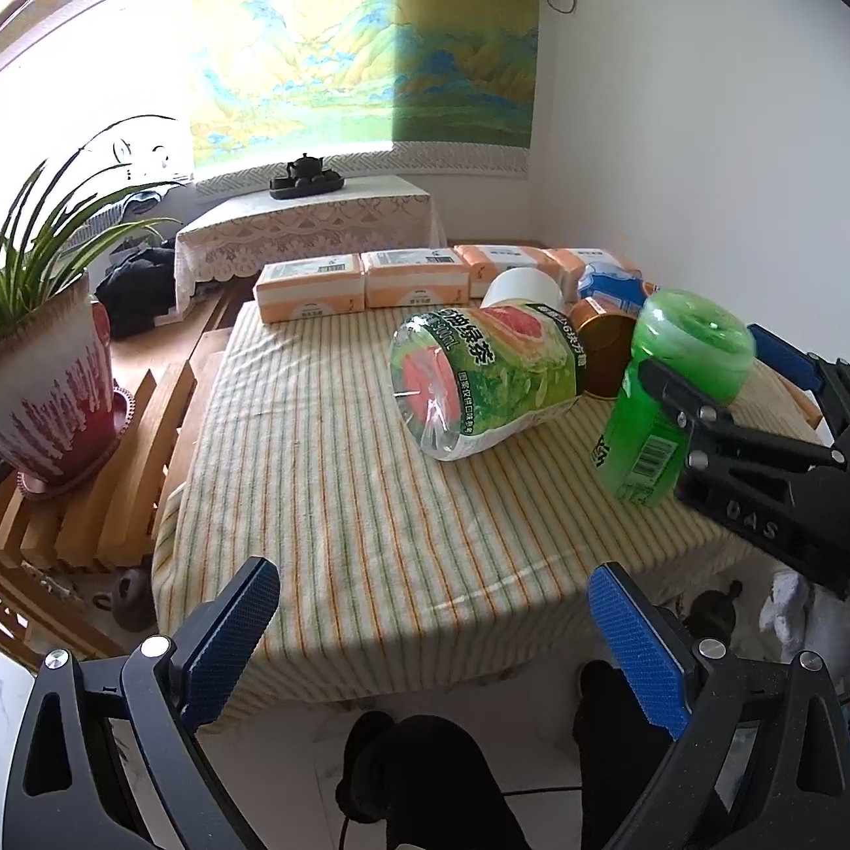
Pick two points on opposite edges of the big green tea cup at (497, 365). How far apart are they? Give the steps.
Actual span ≈ 11.8 cm
Edges: (397, 402), (576, 337)
Span in pixels = √((576 - 397)² + (402 - 337)²) = 190 px
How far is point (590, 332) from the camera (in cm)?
28.2
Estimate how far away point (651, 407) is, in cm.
18.2
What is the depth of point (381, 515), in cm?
21.5
